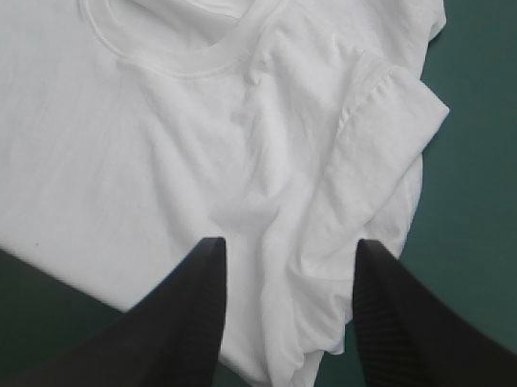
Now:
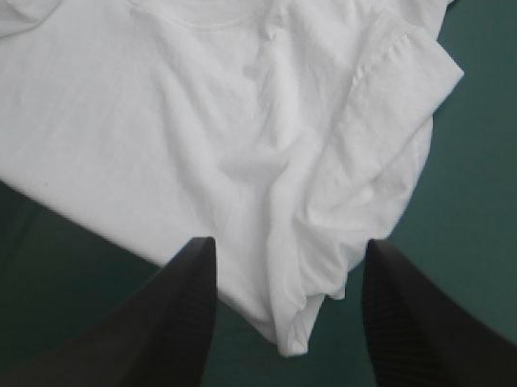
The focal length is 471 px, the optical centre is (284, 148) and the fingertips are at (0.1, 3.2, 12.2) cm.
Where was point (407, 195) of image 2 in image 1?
[401, 238]
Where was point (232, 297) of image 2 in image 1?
[229, 357]
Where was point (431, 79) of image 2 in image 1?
[417, 118]
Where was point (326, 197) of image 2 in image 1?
[318, 245]
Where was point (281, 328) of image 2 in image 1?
out of view
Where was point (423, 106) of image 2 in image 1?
[411, 145]
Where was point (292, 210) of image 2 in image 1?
[285, 260]
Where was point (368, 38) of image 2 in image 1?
[352, 79]
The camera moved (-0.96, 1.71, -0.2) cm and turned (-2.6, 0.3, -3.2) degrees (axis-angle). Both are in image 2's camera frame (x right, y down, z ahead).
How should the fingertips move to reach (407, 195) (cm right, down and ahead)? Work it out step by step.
Same point in image 1: (401, 238)
Lens distortion: small
With the camera's turn undone = (401, 238) rotated by (2.6, -0.3, 3.2) degrees = (393, 222)
Parallax in y = 222 - 195 = 27 px
Pixels from centre = 222 - 148 = 74 px
Depth = (focal length * move down - pixels from centre * move ahead) / parallax = (471 * 1.71 - 74 * (-0.2)) / 27 = (805.41 - (-14.8)) / 27 = 820.21 / 27 = 30.4 cm
Right of the camera = (x - centre x) * depth / focal length = (407 - 284) * 30.4 / 471 = 7.9 cm
Down from the camera = (y - centre y) * depth / focal length = (195 - 148) * 30.4 / 471 = 3.0 cm
From the fingertips = (right, down, depth) - fingertips = (7.9, 3.0, 30.4) - (0.1, 3.2, 12.2) = (7.8, -0.2, 18.2) cm
Between the fingers? no
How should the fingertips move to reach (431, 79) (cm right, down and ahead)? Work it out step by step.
Same point in image 1: (417, 118)
Lens distortion: small
With the camera's turn undone = (417, 118) rotated by (2.6, -0.3, 3.2) degrees = (417, 104)
Parallax in y = 104 - 79 = 25 px
Pixels from centre = 104 - 148 = -44 px
Depth = (focal length * move down - pixels from centre * move ahead) / parallax = (471 * 1.71 - (-44) * (-0.2)) / 25 = (805.41 - 8.8) / 25 = 796.61 / 25 = 31.9 cm
Right of the camera = (x - centre x) * depth / focal length = (431 - 284) * 31.9 / 471 = 10.0 cm
Down from the camera = (y - centre y) * depth / focal length = (79 - 148) * 31.9 / 471 = -4.7 cm
From the fingertips = (right, down, depth) - fingertips = (10.0, -4.7, 31.9) - (0.1, 3.2, 12.2) = (9.9, -7.9, 19.7) cm
Between the fingers? no
